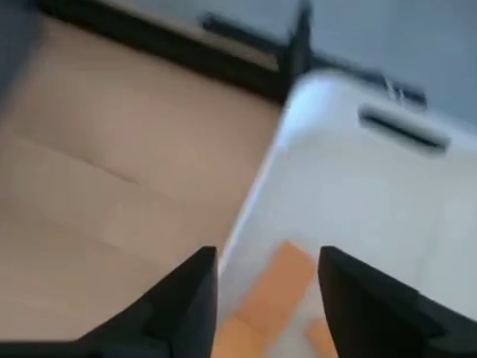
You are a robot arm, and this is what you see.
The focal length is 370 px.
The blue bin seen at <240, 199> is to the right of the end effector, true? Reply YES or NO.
I don't see the blue bin anywhere in the frame.
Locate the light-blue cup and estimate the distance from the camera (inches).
This image doesn't seem to have a light-blue cup in it.
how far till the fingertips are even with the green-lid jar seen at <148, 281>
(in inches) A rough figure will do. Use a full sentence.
I don't see any green-lid jar in this image.
